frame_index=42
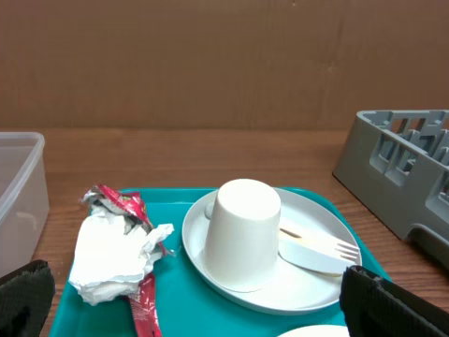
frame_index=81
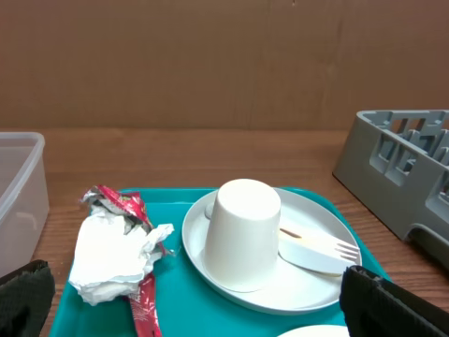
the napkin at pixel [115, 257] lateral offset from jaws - Left by 7 centimeters.
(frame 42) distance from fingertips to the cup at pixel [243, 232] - 16 centimeters.
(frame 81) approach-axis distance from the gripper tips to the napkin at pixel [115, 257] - 12 centimeters.
